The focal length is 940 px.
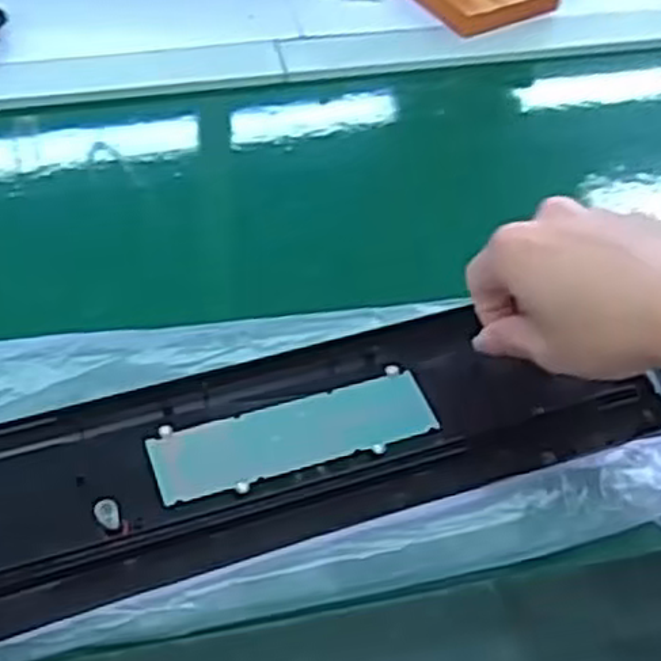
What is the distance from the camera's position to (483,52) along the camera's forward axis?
2.415 ft

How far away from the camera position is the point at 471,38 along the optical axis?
2.415 ft

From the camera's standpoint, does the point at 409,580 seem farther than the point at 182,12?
No

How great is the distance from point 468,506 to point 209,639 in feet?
0.416

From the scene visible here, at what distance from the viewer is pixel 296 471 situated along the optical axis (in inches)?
17.83

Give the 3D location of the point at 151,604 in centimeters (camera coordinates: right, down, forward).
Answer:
(-7.6, 11.6, 39.1)

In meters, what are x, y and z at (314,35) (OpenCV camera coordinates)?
(-0.014, -0.222, 0.711)

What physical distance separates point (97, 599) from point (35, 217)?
28.1 centimetres

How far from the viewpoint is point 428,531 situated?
16.20 inches

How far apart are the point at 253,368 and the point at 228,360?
20 mm

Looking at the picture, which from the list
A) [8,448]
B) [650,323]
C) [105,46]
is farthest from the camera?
[105,46]

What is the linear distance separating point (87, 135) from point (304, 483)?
30.5cm

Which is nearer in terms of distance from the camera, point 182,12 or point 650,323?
point 650,323

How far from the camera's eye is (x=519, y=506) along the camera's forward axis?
0.420m

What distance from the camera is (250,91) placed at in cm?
66.5

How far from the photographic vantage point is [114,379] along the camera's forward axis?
0.478m

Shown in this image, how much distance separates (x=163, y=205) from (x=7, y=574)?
11.34 inches

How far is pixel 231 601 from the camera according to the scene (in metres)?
0.394

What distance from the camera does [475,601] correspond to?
0.412 m

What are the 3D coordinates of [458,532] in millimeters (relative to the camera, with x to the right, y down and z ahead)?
(55, 89, 414)

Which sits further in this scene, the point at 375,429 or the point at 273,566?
the point at 375,429

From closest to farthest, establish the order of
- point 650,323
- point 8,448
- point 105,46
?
point 650,323 < point 8,448 < point 105,46

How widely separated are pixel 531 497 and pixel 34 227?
0.355 metres
